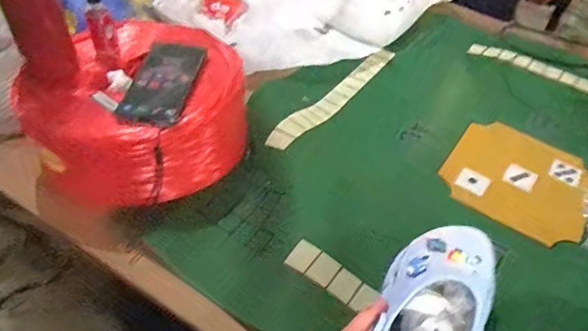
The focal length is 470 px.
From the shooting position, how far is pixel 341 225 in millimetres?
626

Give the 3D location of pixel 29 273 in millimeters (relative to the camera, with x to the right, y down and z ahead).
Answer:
(-557, 230, 1017)

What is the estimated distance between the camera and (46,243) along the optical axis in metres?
1.06

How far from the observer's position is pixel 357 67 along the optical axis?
3.053ft

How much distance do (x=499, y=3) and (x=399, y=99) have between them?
66.5 centimetres

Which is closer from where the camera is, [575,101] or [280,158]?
[280,158]

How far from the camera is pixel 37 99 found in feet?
1.98

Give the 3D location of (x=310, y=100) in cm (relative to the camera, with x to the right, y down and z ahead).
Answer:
(3.1, -11.2, 84.4)

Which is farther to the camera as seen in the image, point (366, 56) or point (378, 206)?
point (366, 56)

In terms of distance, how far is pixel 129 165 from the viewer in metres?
0.62

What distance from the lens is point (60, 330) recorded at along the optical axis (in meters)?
1.03

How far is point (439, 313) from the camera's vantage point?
0.44 metres

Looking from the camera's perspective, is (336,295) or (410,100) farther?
(410,100)

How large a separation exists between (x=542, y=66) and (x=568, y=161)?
0.943ft

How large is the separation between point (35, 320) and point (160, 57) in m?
0.70

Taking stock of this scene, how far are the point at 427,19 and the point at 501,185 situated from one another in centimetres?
50.0

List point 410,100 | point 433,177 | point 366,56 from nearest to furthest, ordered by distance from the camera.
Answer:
point 433,177 → point 410,100 → point 366,56

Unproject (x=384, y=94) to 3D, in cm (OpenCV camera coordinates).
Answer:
(16.5, -12.7, 86.7)

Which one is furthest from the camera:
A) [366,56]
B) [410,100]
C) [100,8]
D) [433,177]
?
[366,56]

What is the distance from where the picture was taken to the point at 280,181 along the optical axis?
0.68 m

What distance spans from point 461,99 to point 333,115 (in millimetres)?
245

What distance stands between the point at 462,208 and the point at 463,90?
30.3 cm

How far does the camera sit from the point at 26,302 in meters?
1.00
